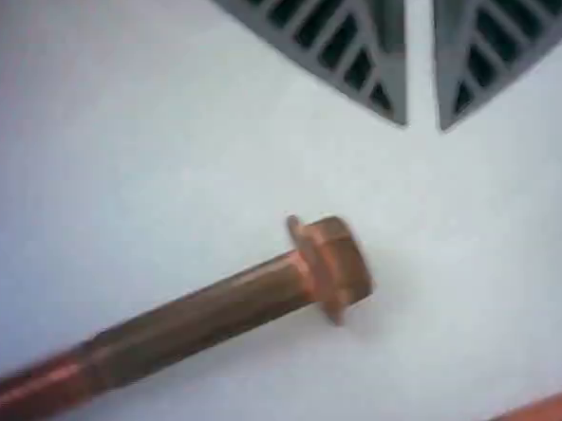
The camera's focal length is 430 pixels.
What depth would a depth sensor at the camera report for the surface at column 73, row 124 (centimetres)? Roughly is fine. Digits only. 17
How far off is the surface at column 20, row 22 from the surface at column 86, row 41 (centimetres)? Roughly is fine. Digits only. 2
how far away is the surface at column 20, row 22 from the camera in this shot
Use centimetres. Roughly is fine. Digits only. 15
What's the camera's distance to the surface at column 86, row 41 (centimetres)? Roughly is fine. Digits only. 16
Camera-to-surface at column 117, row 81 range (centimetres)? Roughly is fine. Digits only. 16
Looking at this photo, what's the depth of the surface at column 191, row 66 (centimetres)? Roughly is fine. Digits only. 16
